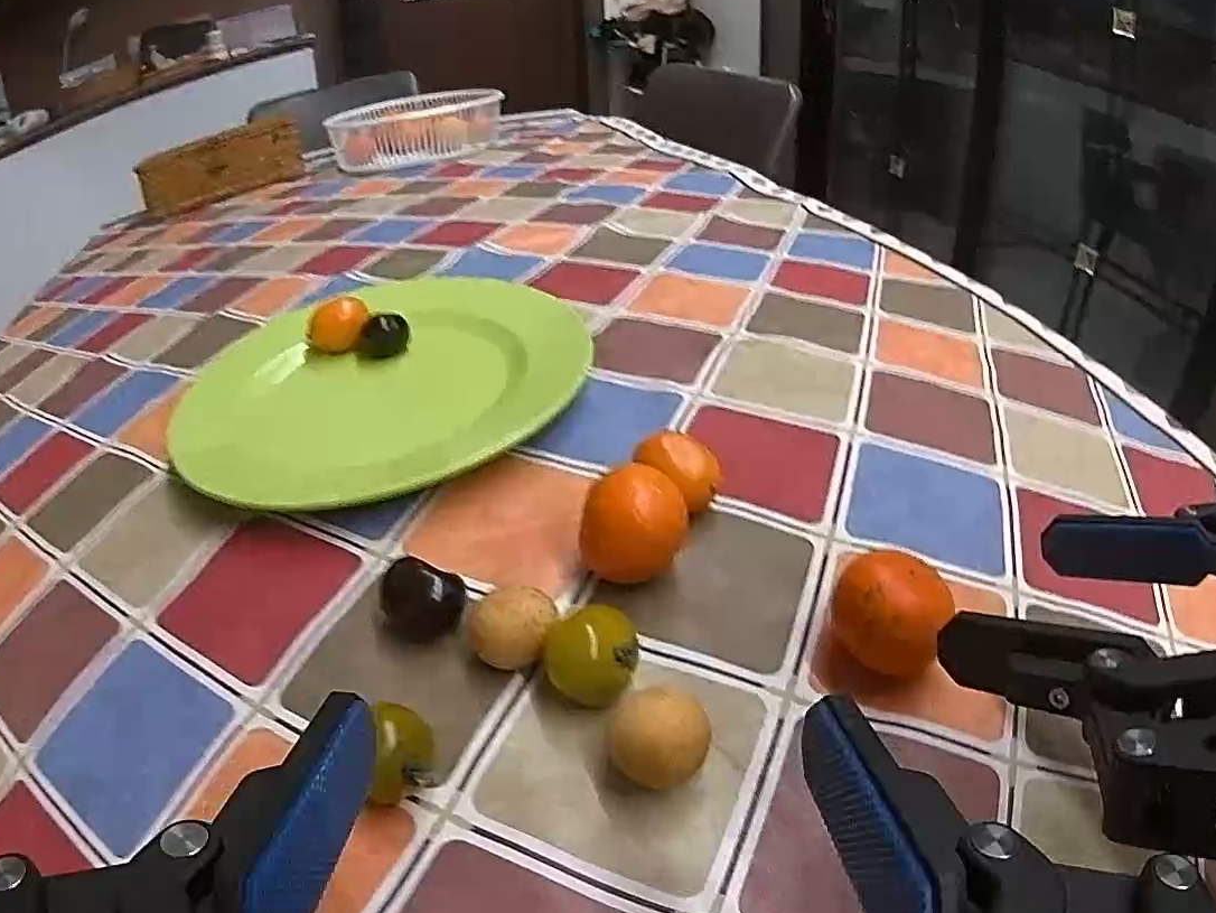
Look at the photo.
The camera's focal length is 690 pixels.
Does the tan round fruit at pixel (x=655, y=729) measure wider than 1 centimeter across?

Yes.

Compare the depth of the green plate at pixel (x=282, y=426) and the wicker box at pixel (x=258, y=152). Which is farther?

The wicker box.

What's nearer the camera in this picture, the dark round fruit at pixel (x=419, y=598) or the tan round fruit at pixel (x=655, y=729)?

The tan round fruit.

